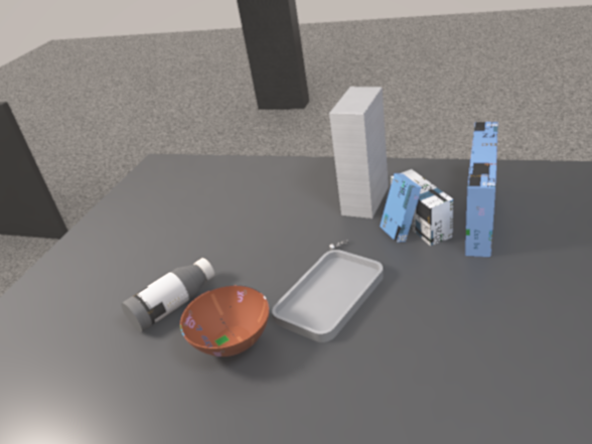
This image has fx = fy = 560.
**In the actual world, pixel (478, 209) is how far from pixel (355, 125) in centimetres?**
19.9 cm

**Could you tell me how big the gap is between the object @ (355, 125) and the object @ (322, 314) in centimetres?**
10.1 cm

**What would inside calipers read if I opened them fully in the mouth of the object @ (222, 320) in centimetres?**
10.2 cm

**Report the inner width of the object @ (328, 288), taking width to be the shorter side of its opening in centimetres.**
8.0 cm

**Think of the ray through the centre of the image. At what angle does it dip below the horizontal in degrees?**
34 deg

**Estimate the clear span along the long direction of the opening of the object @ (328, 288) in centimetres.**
13.9 cm

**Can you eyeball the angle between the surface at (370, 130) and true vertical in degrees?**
0 deg

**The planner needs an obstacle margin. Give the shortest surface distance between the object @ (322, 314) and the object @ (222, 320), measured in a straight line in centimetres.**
1.6 cm

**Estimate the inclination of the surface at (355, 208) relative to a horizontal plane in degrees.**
90 deg

